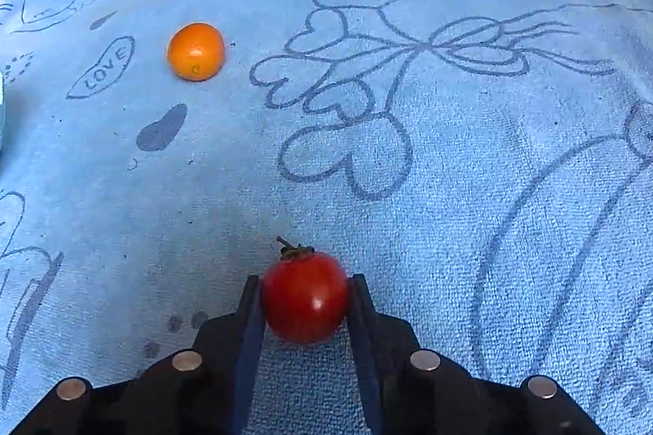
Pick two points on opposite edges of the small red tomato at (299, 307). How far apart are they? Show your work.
Real span ≈ 2.8 cm
Edges: (286, 340), (321, 253)
Span in the image = √((321 - 286)² + (340 - 253)²) = 94 px
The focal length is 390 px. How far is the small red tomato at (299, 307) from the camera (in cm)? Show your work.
Depth = focal length · real span / span in the image = 390 · 2.8 / 94 = 11.6 cm
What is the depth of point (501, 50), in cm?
19.6
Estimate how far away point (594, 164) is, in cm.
13.7
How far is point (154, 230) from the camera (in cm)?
17.0
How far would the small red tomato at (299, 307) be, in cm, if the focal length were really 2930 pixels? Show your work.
Depth = focal length · real span / span in the image = 2930 · 2.8 / 94 = 87.3 cm
